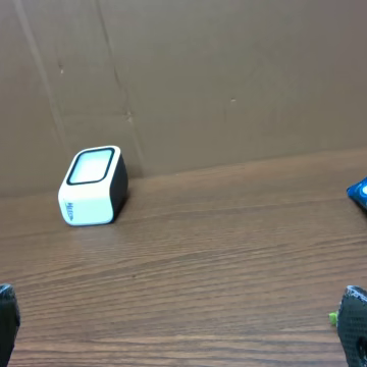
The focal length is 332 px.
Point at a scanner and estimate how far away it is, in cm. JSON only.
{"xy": [94, 187], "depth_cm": 52.1}
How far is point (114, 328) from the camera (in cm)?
33.3
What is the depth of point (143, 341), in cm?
31.2
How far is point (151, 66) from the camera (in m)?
0.598
